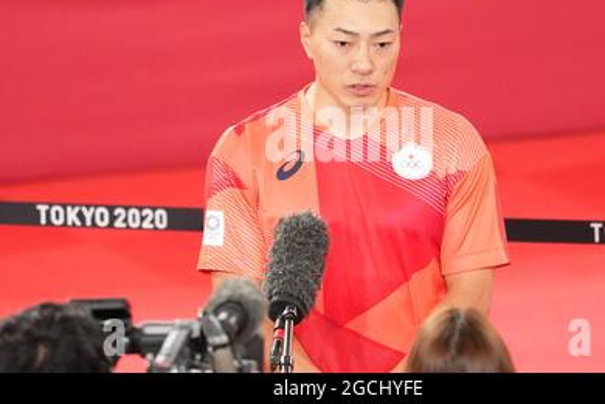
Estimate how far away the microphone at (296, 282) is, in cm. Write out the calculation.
Edge pixels: (307, 212), (275, 371)
True size parallel to the image plane ≈ 30.0 cm
Apparent size = sqrt((307 - 275)^2 + (371 - 212)^2) = 162 px
Focal length ≈ 3660 px
Distance from the camera = focal length * true size / apparent size = 3660 * 30.0 / 162 = 677.8 cm
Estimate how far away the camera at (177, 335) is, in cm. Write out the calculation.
Edge pixels: (71, 301), (261, 369)
True size parallel to the image plane ≈ 31.5 cm
Apparent size = sqrt((261 - 71)^2 + (369 - 301)^2) = 202 px
Distance from the camera = focal length * true size / apparent size = 3660 * 31.5 / 202 = 570.7 cm
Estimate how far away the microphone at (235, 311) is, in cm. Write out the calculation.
Edge pixels: (216, 287), (261, 327)
True size parallel to the image plane ≈ 9.6 cm
Apparent size = sqrt((261 - 216)^2 + (327 - 287)^2) = 60 px
Distance from the camera = focal length * true size / apparent size = 3660 * 9.6 / 60 = 585.6 cm
